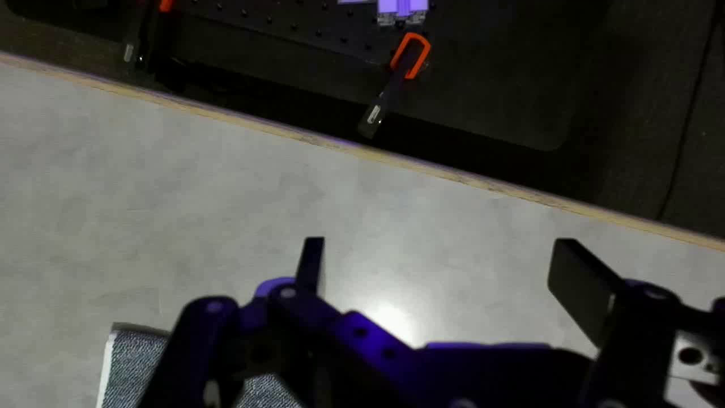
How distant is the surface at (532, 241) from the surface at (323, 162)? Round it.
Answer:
roughly 23 centimeters
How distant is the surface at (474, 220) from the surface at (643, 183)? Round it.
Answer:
roughly 103 centimeters
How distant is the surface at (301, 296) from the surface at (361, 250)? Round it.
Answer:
roughly 32 centimeters
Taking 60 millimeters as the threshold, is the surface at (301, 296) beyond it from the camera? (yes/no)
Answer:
Yes
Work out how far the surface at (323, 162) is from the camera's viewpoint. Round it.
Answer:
Around 42 centimeters.
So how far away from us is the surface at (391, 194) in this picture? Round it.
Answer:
About 43 centimeters from the camera.
